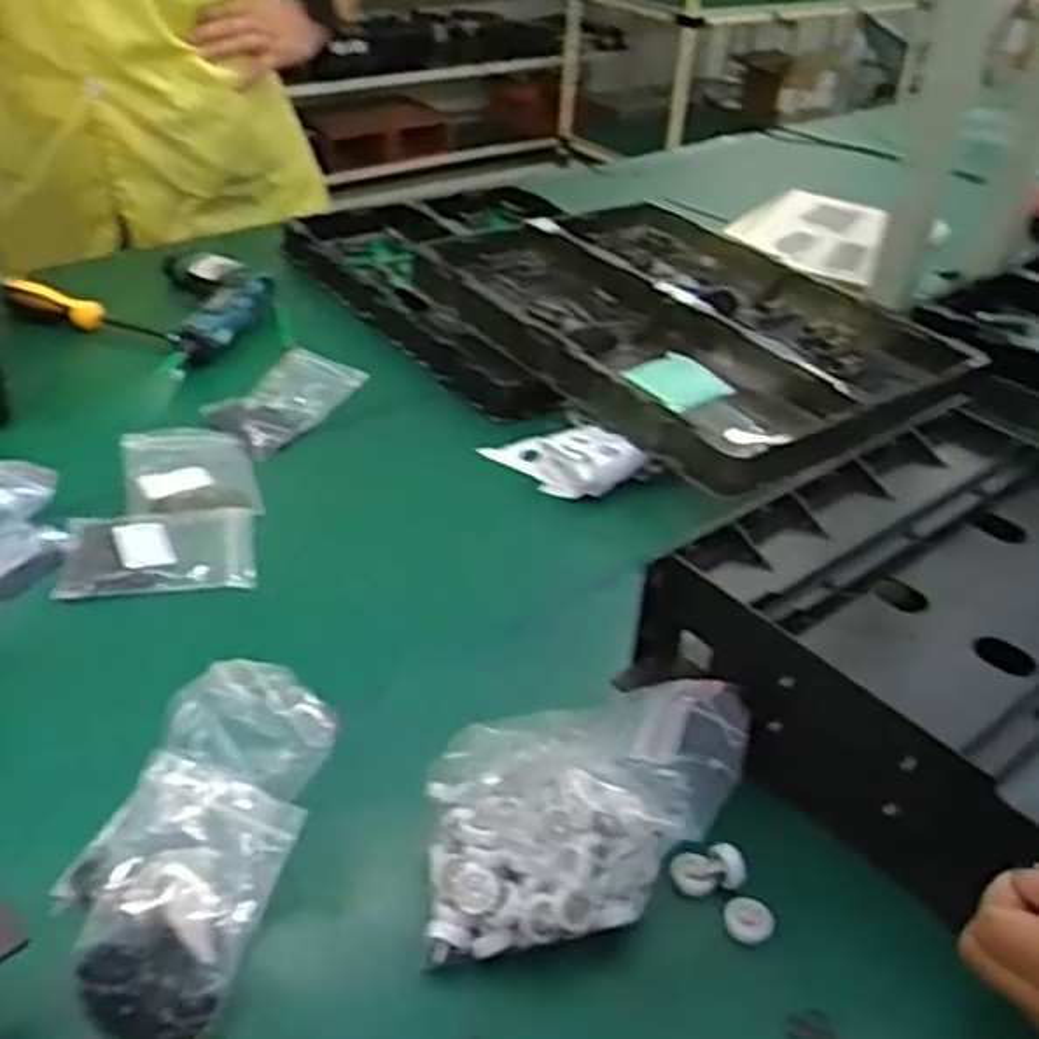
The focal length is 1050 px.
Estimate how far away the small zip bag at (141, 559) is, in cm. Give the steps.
Endpoints: (63, 560), (255, 548)
Actual size ~ 14.2 cm
Size in pixels = sqrt((255 - 63)**2 + (560 - 548)**2) = 192 px
Depth = focal length * actual size / size in pixels = 1050 * 14.2 / 192 = 77.7 cm
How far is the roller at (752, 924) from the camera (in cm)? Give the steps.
Endpoints: (723, 921), (776, 921)
Actual size ~ 2.8 cm
Size in pixels = 776 - 723 = 53 px
Depth = focal length * actual size / size in pixels = 1050 * 2.8 / 53 = 55.5 cm
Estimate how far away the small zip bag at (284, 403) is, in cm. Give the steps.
Endpoints: (200, 414), (367, 375)
Actual size ~ 15.6 cm
Size in pixels = sqrt((367 - 200)**2 + (414 - 375)**2) = 171 px
Depth = focal length * actual size / size in pixels = 1050 * 15.6 / 171 = 95.8 cm
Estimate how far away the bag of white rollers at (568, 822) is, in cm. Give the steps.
Endpoints: (427, 850), (740, 779)
Actual size ~ 16.0 cm
Size in pixels = sqrt((740 - 427)**2 + (850 - 779)**2) = 321 px
Depth = focal length * actual size / size in pixels = 1050 * 16.0 / 321 = 52.3 cm
